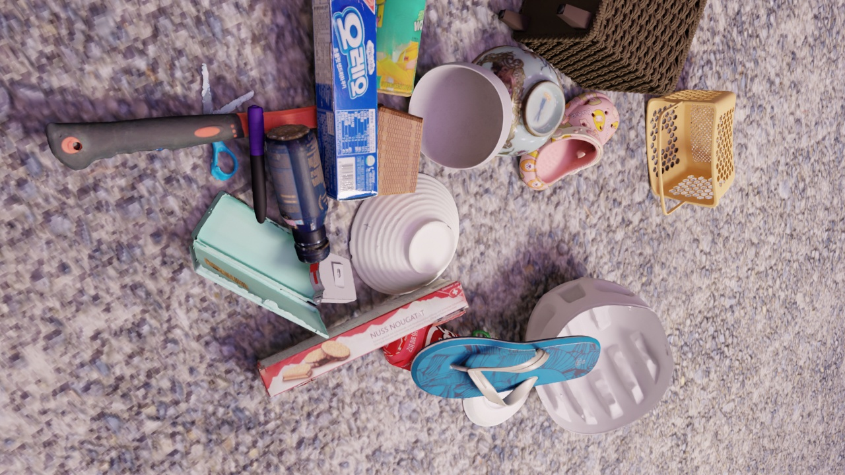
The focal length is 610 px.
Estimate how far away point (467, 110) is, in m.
0.743
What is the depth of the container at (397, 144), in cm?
75.2
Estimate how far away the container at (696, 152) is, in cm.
102.4
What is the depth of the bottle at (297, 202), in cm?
68.3
